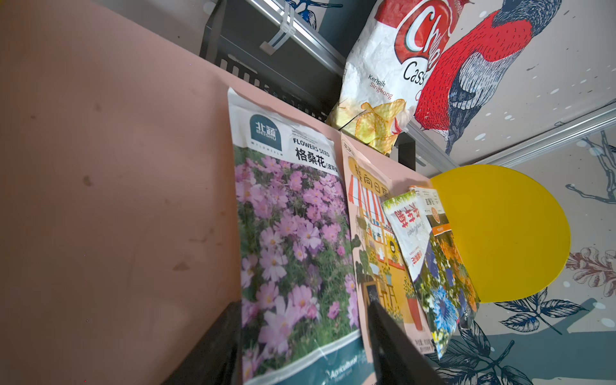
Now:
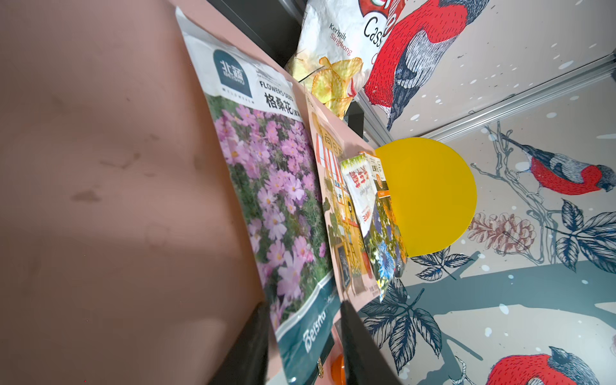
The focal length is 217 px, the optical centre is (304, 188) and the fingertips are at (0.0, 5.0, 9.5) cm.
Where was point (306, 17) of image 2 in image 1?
[346, 73]
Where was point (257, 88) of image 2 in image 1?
[289, 143]
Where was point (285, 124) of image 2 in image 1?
[313, 175]
